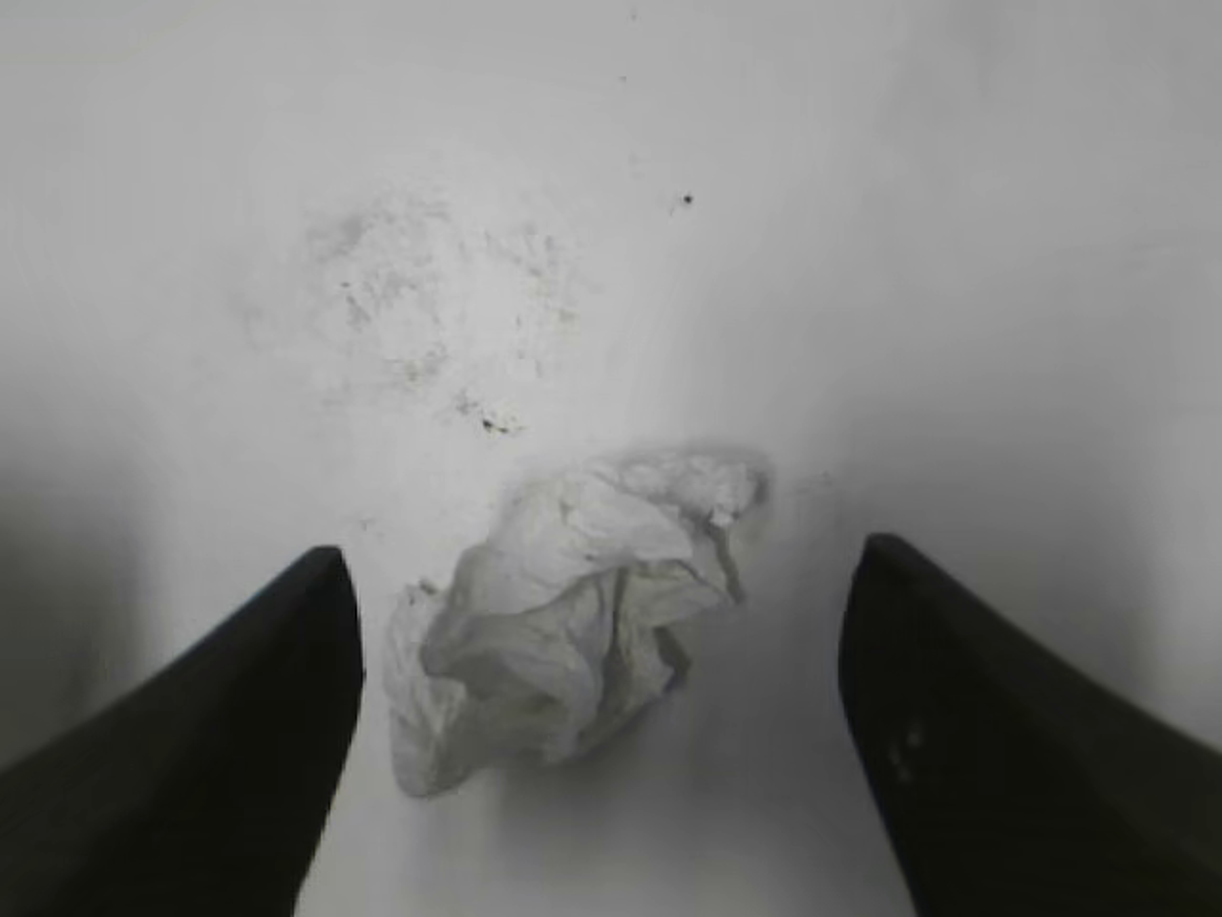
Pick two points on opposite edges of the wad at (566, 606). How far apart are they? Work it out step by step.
Real span ≈ 4.3 cm
Edges: (495, 528), (652, 702)
Apparent span = √((652 - 495)² + (702 - 528)²) = 234 px
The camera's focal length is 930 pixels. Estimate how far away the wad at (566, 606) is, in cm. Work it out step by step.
Distance from the camera = focal length × real span / apparent span = 930 × 4.3 / 234 = 17.1 cm
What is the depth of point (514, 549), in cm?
16.8
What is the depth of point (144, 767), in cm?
7.3
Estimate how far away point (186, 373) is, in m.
0.18
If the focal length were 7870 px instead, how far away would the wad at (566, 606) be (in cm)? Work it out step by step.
Distance from the camera = focal length × real span / apparent span = 7870 × 4.3 / 234 = 144.6 cm
